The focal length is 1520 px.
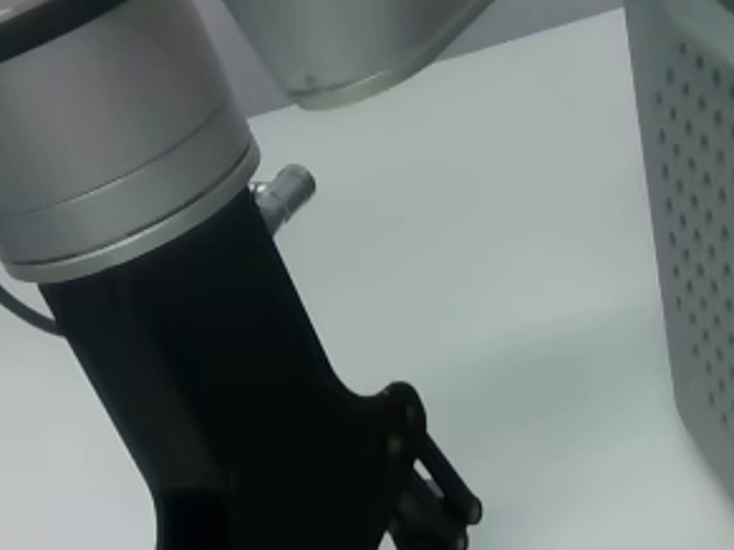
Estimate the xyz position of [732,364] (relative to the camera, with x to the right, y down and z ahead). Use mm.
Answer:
(91, 22, 380)

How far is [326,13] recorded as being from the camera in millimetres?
267

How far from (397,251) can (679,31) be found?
273mm

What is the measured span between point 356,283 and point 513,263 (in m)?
0.060

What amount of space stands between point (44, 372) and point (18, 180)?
0.306 meters

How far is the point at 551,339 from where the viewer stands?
0.518m

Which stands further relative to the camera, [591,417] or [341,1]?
[591,417]

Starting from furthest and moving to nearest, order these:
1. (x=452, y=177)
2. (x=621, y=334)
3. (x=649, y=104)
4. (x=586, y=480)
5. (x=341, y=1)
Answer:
(x=452, y=177) → (x=621, y=334) → (x=586, y=480) → (x=649, y=104) → (x=341, y=1)

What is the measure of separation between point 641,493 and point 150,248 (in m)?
0.213

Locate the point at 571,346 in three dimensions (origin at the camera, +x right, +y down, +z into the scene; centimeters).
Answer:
(6.9, 2.4, 51.1)

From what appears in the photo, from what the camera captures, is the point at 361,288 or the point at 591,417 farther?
the point at 361,288

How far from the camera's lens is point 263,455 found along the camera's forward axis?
29.9 centimetres

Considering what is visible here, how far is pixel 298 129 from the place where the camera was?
0.713 meters

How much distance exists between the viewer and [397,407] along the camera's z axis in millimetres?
337

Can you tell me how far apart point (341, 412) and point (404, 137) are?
379 millimetres

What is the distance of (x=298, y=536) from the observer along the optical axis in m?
0.306

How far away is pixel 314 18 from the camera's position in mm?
268

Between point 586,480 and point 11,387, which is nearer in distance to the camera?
point 586,480

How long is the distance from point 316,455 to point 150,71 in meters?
0.086

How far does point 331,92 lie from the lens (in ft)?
0.909

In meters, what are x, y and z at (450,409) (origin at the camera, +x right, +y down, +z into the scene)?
(0.027, 0.044, 0.493)

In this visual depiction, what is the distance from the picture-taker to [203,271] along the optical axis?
284mm

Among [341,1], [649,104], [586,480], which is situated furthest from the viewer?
[586,480]
